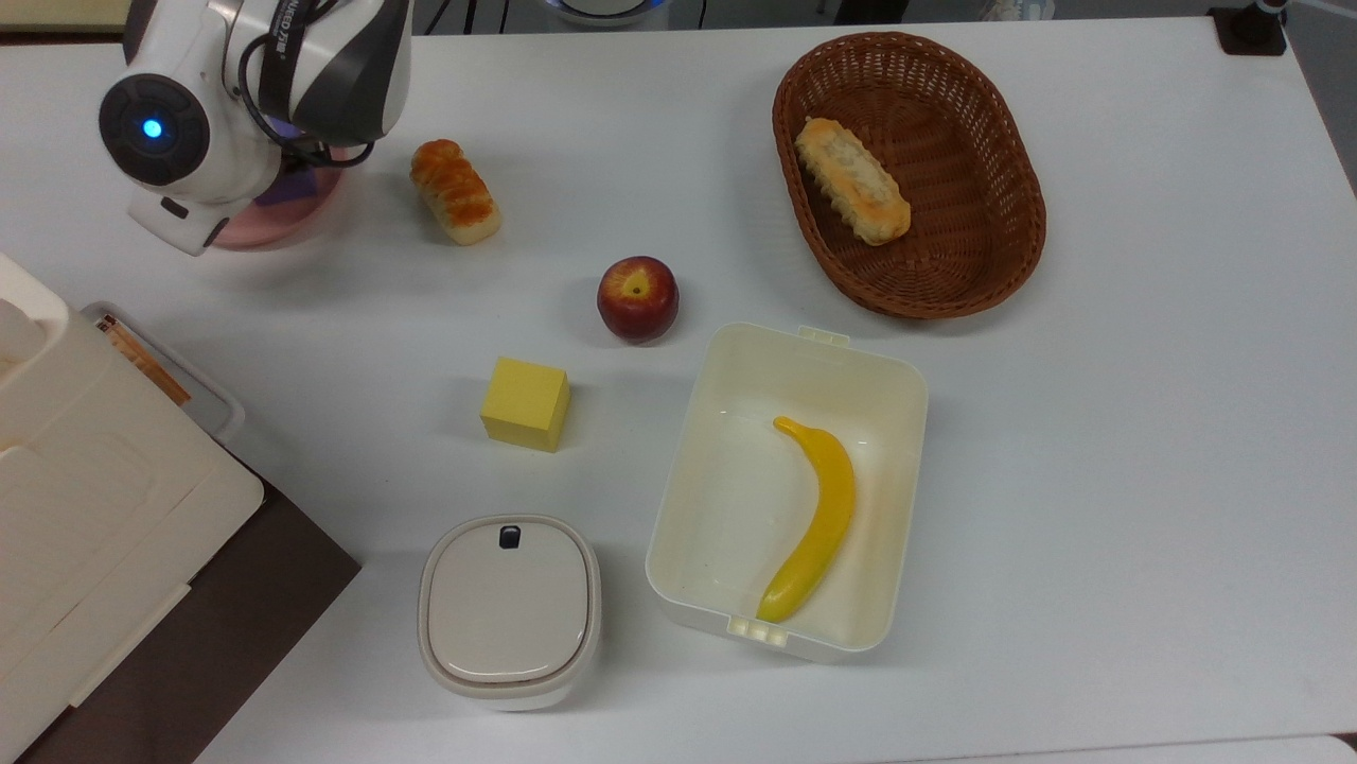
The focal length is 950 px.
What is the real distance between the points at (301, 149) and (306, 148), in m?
0.005
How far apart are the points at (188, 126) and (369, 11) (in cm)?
14.7
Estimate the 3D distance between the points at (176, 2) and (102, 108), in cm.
8.7
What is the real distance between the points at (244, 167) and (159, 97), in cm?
8.3
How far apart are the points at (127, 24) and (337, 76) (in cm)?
14.3
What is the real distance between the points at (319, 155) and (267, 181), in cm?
10.2
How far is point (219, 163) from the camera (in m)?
0.639
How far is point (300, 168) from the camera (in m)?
0.911
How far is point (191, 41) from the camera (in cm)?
62.3
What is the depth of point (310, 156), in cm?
87.9
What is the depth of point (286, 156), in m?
0.850
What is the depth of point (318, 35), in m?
0.652
